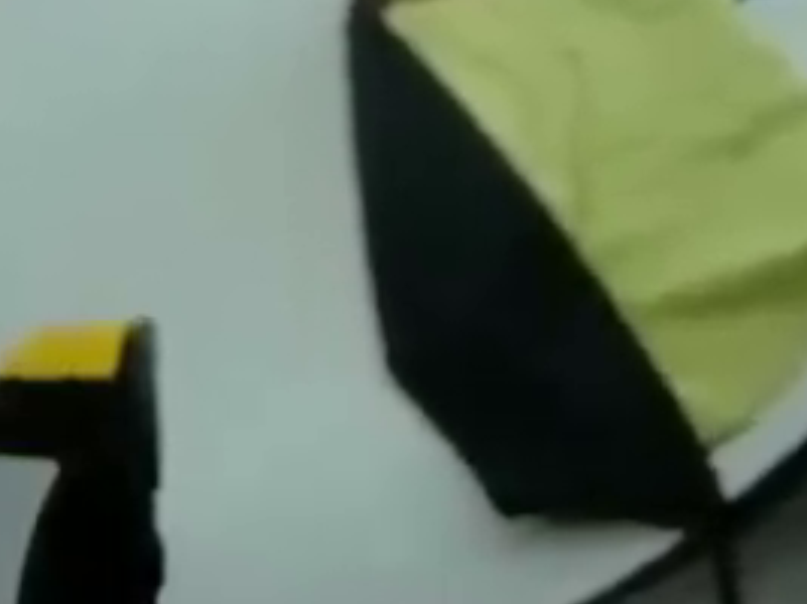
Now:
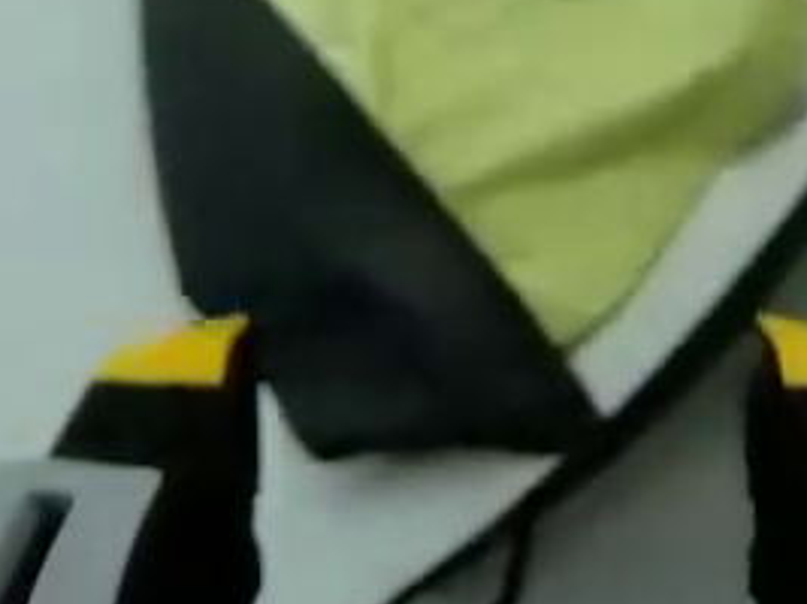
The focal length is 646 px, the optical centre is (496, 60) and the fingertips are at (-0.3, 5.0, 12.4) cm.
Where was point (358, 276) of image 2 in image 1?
[540, 366]
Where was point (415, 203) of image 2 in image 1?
[594, 310]
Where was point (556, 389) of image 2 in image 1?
[693, 478]
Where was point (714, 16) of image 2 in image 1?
out of view
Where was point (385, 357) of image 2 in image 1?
[565, 439]
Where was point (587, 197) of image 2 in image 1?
[740, 328]
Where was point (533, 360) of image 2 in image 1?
[679, 453]
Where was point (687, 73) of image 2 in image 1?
out of view
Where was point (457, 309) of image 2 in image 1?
[620, 402]
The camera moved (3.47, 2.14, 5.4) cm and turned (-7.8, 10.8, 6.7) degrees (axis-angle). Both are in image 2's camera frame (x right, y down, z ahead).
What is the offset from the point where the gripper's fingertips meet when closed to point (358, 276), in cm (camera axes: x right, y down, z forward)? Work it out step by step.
In image 1: (540, 366)
Lens distortion: too large to triangulate
Depth by eye ≈ 20.4 cm
Right of the camera ≈ -4.6 cm
Down from the camera ≈ 7.2 cm
From the fingertips = (right, down, depth) - fingertips = (-4.6, 7.2, 20.4) - (-0.3, 5.0, 12.4) = (-4.3, 2.2, 8.0) cm
Between the fingers? no
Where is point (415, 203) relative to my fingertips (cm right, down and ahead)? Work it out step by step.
In image 1: (594, 310)
Lens distortion: too large to triangulate
Depth by eye ≈ 21.7 cm
Right of the camera = (x - centre x) × depth / focal length = (415 - 496) × 21.7 / 646 = -2.7 cm
Down from the camera = (y - centre y) × depth / focal length = (203 - 60) × 21.7 / 646 = 4.8 cm
From the fingertips = (right, down, depth) - fingertips = (-2.7, 4.8, 21.7) - (-0.3, 5.0, 12.4) = (-2.4, -0.2, 9.3) cm
Between the fingers? no
